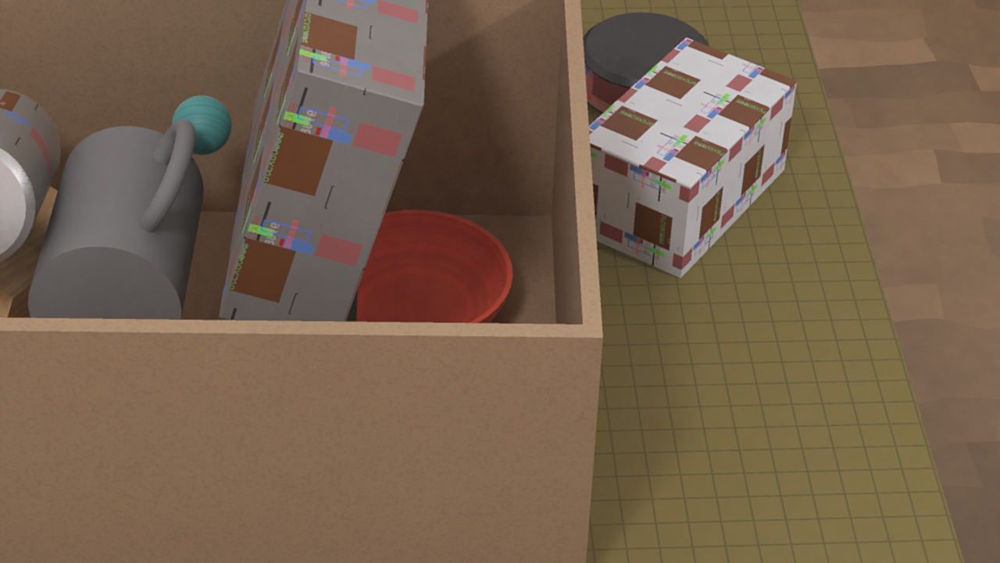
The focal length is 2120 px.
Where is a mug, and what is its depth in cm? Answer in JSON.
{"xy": [122, 227], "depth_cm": 104.8}
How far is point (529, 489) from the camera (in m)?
1.02
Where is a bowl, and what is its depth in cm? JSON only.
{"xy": [433, 271], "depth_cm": 123.3}
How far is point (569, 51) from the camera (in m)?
1.12
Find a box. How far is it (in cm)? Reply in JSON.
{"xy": [323, 155], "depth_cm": 98.0}
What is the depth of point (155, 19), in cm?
118.9
